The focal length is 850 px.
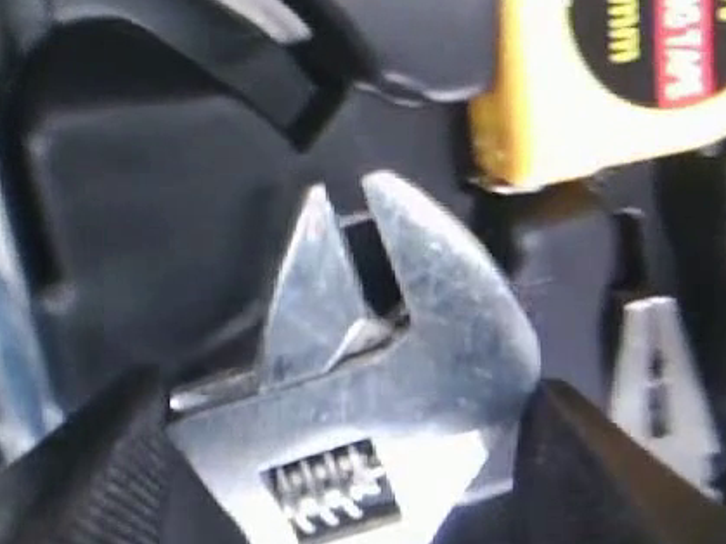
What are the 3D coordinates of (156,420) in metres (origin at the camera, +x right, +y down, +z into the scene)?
(-0.027, 0.019, 0.112)

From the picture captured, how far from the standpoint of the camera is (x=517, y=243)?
0.473ft

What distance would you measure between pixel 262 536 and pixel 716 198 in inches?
4.49

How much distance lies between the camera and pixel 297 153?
13.4 cm

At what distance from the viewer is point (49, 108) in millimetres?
117

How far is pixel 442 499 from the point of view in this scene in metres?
0.084

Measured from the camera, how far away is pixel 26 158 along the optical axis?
0.117m

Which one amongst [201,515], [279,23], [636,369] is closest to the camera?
[279,23]

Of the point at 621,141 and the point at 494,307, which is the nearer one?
the point at 494,307

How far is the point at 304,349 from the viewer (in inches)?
4.57

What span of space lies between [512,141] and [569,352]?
0.040 m

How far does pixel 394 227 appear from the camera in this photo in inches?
4.54

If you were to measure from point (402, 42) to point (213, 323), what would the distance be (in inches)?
2.04

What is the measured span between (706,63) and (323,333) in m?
0.078

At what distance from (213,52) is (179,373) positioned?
5.2 centimetres

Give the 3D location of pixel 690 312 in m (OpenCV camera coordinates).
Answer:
(0.064, 0.008, 0.172)

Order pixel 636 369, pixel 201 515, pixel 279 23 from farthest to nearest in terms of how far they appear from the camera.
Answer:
pixel 636 369 → pixel 201 515 → pixel 279 23

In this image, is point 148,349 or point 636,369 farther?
point 636,369

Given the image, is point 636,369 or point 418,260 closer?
point 418,260

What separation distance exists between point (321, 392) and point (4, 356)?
0.155 ft

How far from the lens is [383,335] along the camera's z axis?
116mm

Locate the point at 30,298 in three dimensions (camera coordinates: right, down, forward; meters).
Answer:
(-0.048, 0.004, 0.123)

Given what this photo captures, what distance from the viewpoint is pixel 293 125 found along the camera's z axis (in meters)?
0.144
